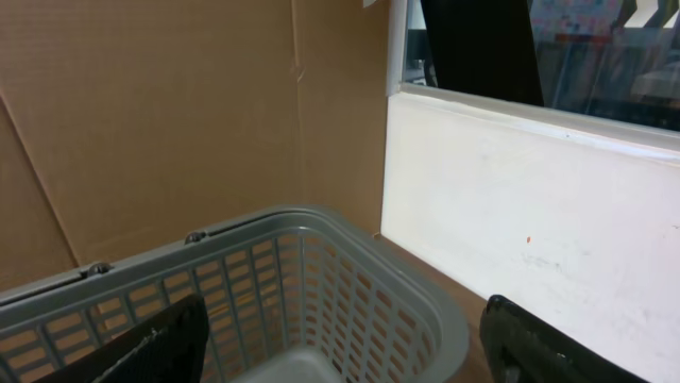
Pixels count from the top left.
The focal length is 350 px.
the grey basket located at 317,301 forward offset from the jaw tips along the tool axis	30.7 centimeters
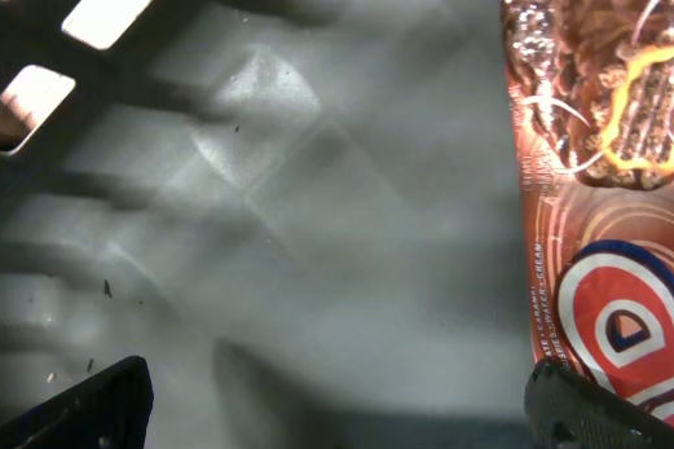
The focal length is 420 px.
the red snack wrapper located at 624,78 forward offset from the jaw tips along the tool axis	1.8 centimeters
